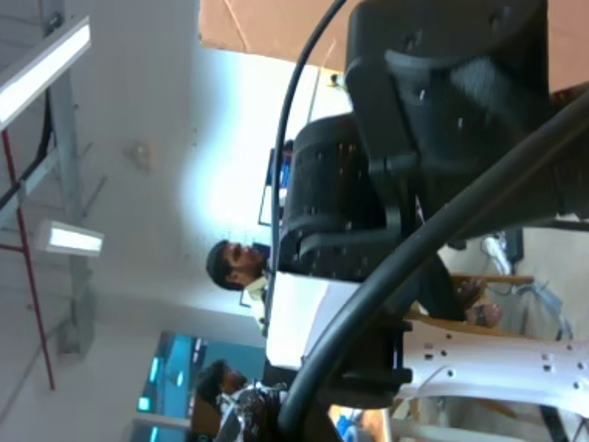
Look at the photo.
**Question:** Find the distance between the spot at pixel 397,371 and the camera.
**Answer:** It's roughly 441 mm from the lens.

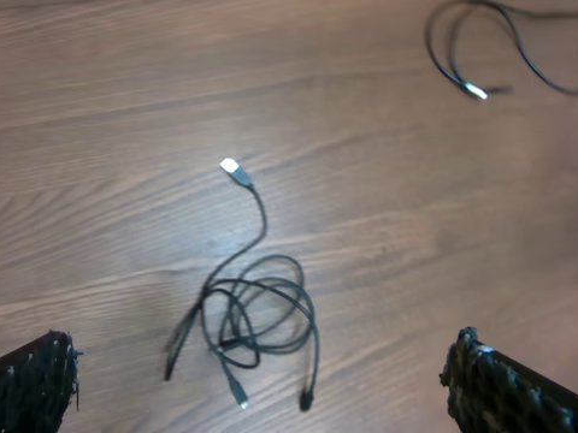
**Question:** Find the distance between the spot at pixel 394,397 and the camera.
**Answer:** It's roughly 508 mm from the lens.

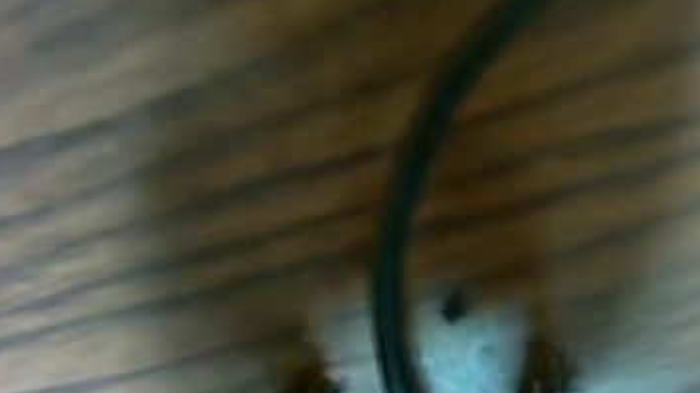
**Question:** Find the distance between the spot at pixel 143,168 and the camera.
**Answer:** It's roughly 85 mm from the lens.

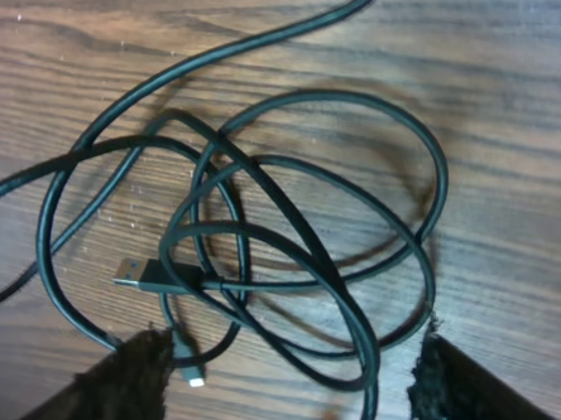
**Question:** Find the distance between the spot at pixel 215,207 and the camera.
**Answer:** It's roughly 186 mm from the lens.

